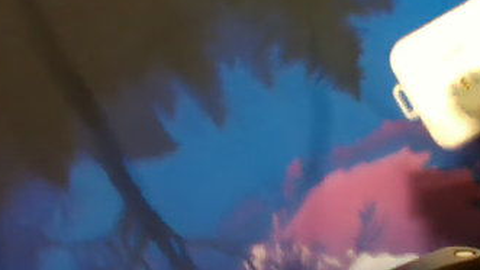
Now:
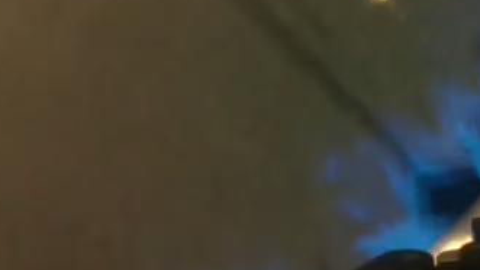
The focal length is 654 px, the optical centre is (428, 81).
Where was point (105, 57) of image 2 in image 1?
out of view
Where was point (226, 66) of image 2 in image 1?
out of view
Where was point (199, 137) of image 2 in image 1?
out of view
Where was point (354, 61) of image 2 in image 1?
out of view
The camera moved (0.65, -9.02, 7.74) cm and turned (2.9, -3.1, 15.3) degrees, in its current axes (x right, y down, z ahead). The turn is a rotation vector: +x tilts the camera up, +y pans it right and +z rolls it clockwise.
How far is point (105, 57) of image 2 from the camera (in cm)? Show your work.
In image 1: out of view, so can't triangulate
Estimated depth ≈ 33.1 cm
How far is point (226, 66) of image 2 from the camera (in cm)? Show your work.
In image 1: out of view, so can't triangulate
Estimated depth ≈ 33.2 cm
